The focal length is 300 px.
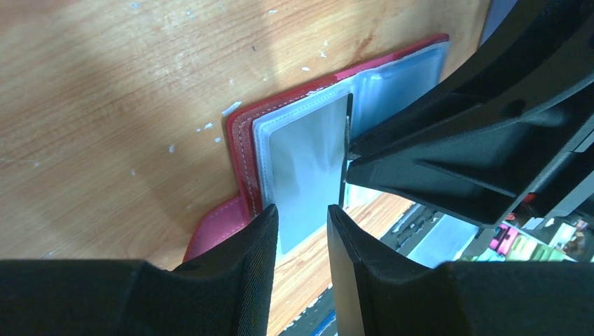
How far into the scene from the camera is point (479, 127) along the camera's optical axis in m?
0.128

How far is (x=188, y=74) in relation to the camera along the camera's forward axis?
0.098 m

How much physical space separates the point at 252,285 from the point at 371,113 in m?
0.125

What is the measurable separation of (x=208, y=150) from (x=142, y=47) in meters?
0.043

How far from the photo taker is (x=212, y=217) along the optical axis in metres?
0.133

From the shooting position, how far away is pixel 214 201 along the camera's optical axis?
0.435 feet

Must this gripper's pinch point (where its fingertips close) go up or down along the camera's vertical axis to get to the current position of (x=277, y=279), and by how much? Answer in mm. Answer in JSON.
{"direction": "down", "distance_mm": 55}

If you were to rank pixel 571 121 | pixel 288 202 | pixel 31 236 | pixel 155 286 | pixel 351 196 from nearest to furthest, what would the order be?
pixel 155 286
pixel 31 236
pixel 571 121
pixel 288 202
pixel 351 196

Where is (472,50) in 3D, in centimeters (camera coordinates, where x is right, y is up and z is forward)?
(13.4, 9.6, 23.7)

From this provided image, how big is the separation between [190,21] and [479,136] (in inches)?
5.04

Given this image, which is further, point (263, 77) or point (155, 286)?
point (263, 77)

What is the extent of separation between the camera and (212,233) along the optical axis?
0.137 m

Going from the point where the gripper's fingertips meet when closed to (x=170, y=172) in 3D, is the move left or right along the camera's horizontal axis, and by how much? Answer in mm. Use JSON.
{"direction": "left", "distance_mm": 48}

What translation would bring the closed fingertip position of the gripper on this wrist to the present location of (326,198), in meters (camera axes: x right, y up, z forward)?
(0.015, 0.002, 0.037)

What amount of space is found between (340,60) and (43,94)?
0.113 m

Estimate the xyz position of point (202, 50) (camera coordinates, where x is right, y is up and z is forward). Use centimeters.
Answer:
(-3.3, 3.9, 9.7)

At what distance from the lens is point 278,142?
134mm

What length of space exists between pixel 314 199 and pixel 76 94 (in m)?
0.125

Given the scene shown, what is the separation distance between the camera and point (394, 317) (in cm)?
5.0

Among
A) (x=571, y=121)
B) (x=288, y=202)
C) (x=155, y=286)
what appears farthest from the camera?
(x=288, y=202)

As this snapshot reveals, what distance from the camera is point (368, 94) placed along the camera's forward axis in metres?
0.164

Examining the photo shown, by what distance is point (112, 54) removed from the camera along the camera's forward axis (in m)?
0.082

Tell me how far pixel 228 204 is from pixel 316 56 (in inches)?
2.99

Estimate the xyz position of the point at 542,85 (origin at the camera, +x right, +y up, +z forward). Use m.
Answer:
(0.092, 0.033, 0.115)

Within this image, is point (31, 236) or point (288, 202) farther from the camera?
point (288, 202)

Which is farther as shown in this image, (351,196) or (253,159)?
(351,196)

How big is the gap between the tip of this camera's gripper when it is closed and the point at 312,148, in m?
0.031
